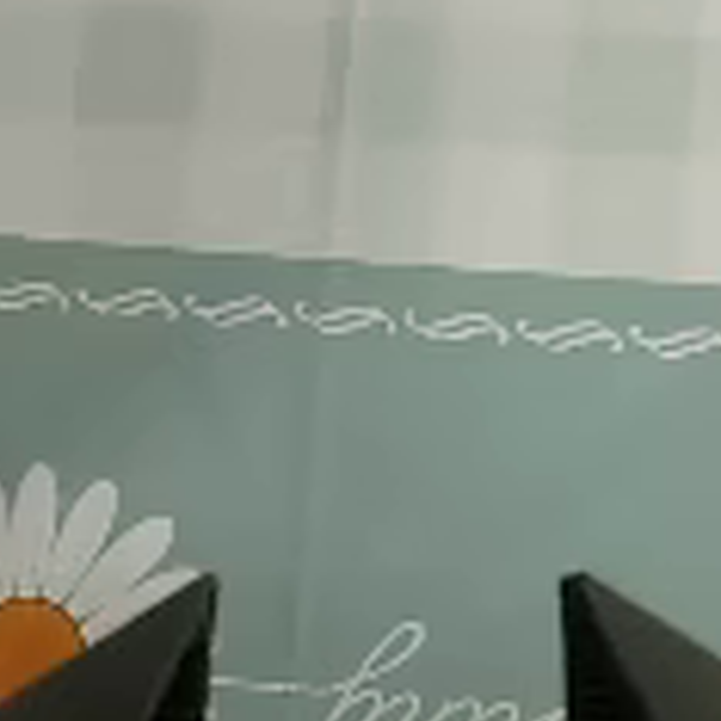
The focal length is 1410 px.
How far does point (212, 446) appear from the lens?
453 mm

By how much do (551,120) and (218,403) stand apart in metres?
0.141

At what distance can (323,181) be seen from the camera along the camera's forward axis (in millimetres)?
460

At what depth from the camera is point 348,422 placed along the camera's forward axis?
450 mm

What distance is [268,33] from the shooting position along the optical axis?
46.7cm

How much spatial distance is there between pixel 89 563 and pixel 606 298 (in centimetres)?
18.5

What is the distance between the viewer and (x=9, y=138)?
0.472 m

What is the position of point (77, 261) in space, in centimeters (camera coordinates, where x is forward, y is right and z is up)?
(46.4, -9.3, 3.2)

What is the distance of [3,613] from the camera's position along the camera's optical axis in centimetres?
45.3

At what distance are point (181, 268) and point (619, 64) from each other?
0.157m

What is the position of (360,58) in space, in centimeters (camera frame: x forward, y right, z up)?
(46.3, 0.0, 10.0)

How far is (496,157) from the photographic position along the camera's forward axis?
17.93 inches

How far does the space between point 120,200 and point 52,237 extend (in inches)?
1.00

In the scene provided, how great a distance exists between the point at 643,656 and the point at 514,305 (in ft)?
0.953

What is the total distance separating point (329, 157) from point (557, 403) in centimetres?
10.9

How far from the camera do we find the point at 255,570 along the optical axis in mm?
448

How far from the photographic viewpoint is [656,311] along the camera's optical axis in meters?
0.444

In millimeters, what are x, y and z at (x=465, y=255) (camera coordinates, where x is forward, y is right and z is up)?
(453, 34, 34)
